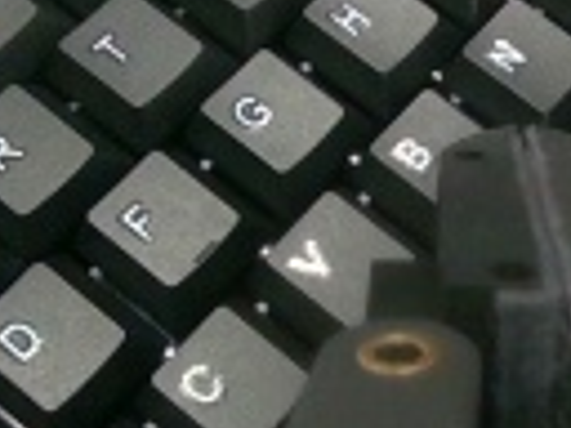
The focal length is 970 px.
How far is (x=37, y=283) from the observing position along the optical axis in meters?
0.115

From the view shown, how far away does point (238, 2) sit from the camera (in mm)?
129

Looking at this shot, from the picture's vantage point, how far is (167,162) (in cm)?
12.1

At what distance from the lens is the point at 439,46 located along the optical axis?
0.129 meters

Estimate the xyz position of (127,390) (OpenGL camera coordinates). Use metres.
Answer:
(-0.017, -0.020, -0.113)

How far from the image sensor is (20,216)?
11.8cm

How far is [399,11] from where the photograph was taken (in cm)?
12.8

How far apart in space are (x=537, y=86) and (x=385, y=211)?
0.085 ft

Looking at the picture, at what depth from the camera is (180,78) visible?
126mm

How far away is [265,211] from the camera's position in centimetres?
12.2

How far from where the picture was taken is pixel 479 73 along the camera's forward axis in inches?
4.90

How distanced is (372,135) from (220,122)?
1.9cm

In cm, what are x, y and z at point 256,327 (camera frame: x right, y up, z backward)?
(-0.3, -1.3, -11.2)

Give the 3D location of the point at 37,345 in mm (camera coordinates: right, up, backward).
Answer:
(-27, -15, -112)

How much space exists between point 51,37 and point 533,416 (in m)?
0.084

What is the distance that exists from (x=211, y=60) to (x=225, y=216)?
0.89 inches
